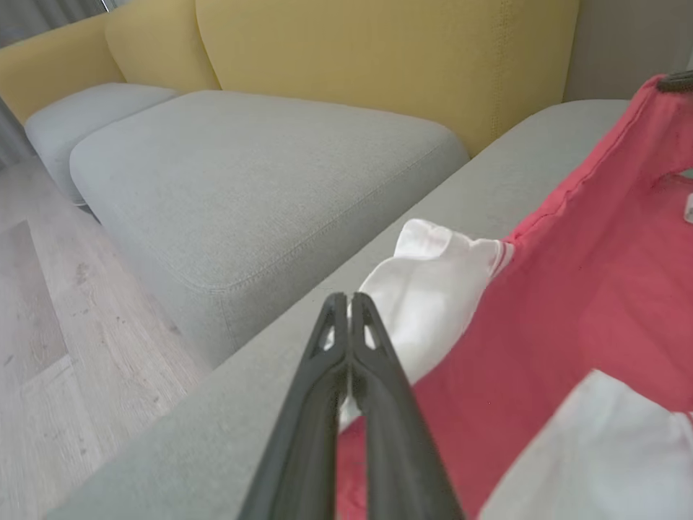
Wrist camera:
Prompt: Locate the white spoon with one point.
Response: I can't spot any white spoon.

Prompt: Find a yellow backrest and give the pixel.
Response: [390, 66]

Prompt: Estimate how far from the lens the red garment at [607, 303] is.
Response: 24.3 centimetres

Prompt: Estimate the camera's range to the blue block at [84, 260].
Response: I can't tell, because I don't see any blue block.

